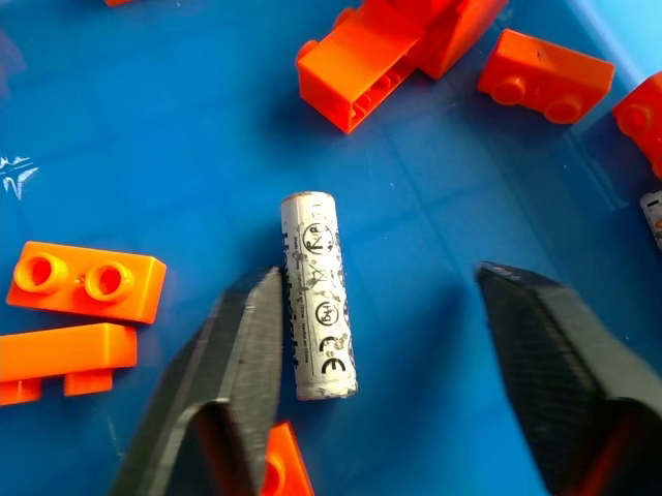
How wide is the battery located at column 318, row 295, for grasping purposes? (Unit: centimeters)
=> 1.4 cm.
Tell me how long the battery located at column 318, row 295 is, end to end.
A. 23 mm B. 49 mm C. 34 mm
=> B
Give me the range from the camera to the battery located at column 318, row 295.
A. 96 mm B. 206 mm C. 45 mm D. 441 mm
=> A
